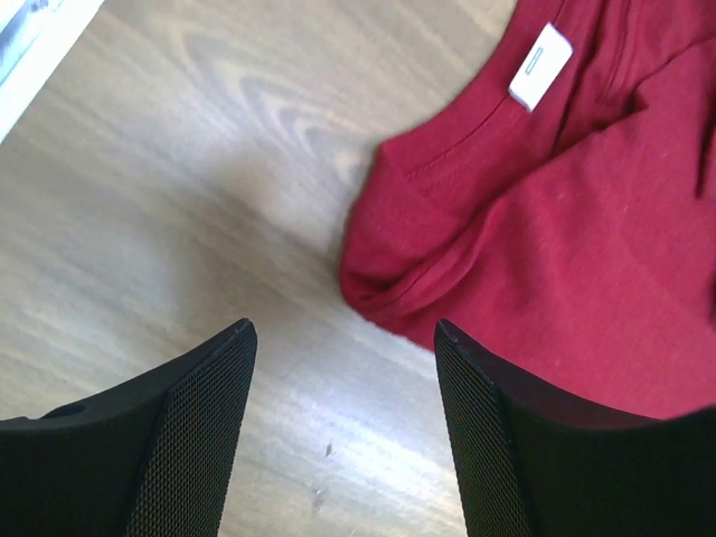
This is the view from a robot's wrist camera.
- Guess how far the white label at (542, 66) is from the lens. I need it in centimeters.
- Somewhere near 18 cm.
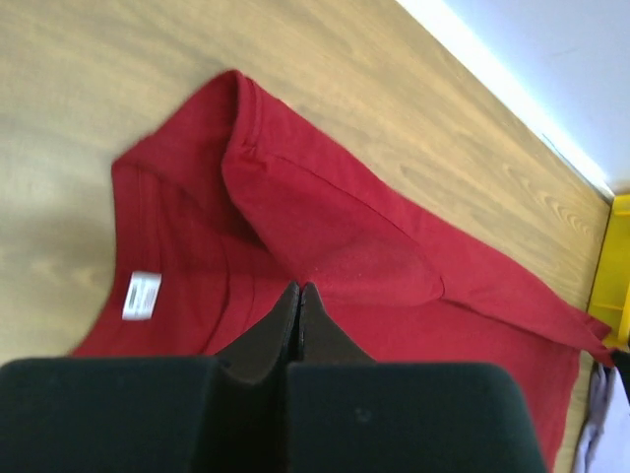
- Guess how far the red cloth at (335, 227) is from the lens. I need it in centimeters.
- Somewhere near 30 cm.
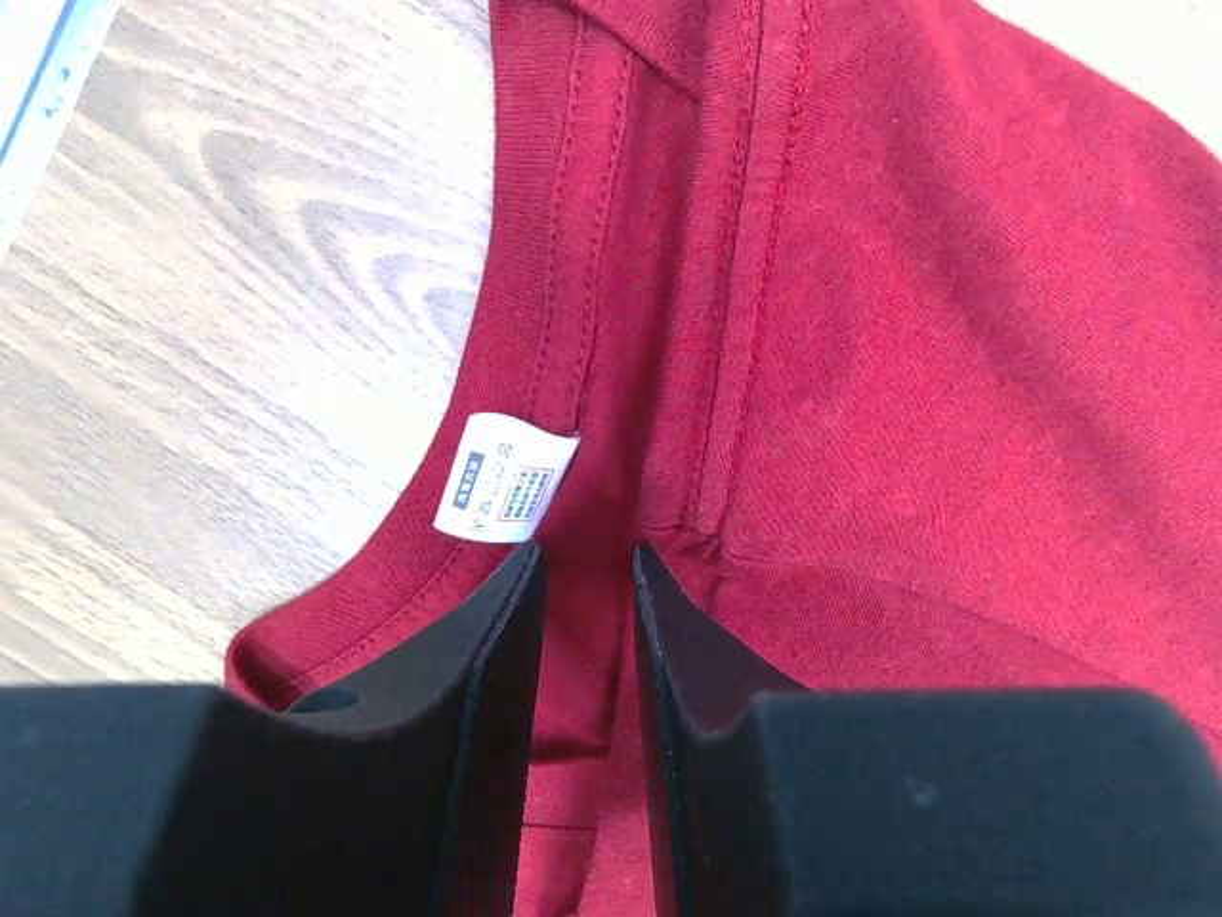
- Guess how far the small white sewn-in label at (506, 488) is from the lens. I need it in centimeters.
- Somewhere near 15 cm.
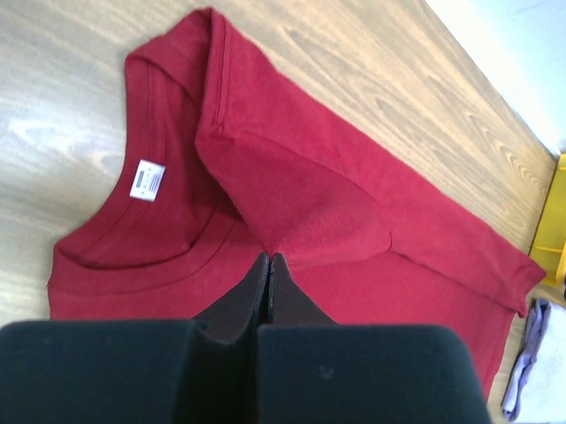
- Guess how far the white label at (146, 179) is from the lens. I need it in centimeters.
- Somewhere near 25 cm.
